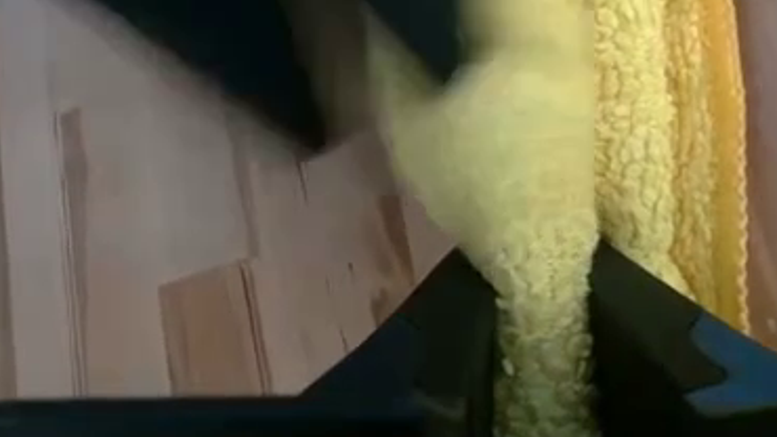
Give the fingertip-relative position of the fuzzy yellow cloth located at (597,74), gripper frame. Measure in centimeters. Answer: 1 cm right, 3 cm up and 0 cm forward, relative to the hand.
